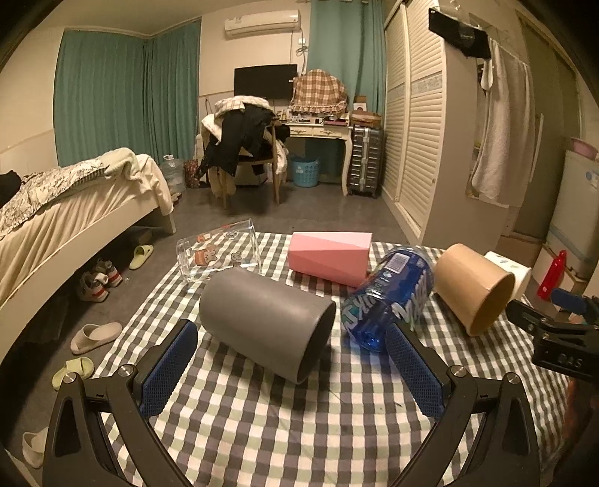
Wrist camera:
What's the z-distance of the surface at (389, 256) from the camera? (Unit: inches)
9.1 inches
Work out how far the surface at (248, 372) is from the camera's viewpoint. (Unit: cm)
18.1 centimetres
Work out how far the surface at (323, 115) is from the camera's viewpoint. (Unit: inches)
80.5 inches
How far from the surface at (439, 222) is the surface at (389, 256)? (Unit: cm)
117.9 centimetres
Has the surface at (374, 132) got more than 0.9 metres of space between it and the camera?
yep
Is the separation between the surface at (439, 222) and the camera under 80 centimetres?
nope
